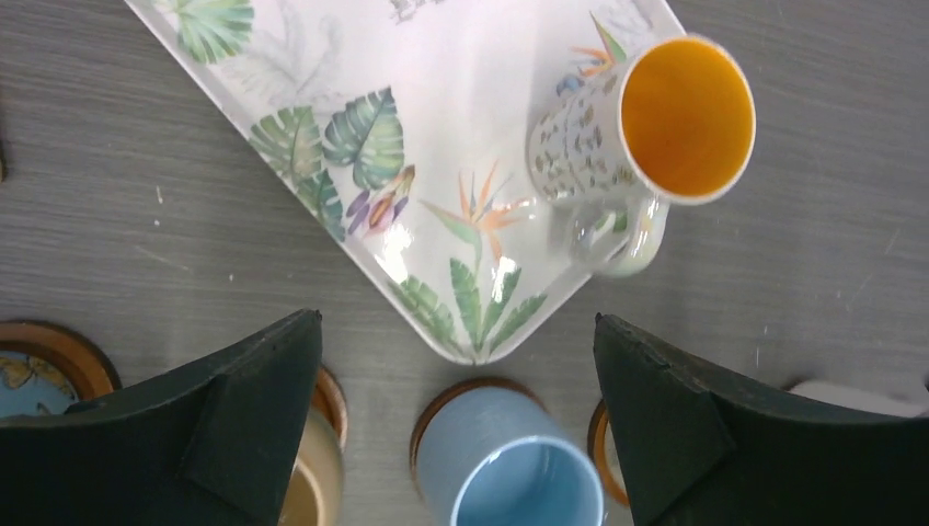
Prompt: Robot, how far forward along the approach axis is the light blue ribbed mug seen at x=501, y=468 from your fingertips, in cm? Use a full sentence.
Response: The fingertips would draw even with the light blue ribbed mug seen at x=501, y=468 after a forward move of 2.6 centimetres.

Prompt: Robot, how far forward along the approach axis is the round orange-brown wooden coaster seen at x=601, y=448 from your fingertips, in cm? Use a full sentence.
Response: The fingertips would draw even with the round orange-brown wooden coaster seen at x=601, y=448 after a forward move of 4.6 centimetres.

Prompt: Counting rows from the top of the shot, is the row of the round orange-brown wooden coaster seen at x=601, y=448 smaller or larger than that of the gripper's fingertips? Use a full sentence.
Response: The row number is larger for the round orange-brown wooden coaster seen at x=601, y=448.

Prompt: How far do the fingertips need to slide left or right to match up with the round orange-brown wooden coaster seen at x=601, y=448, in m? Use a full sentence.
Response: Relative to the jaws, the side-to-side position of the round orange-brown wooden coaster seen at x=601, y=448 is 0.111 metres to the right.

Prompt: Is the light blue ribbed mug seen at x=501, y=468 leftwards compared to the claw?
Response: No

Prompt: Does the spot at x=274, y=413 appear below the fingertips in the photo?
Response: Yes.

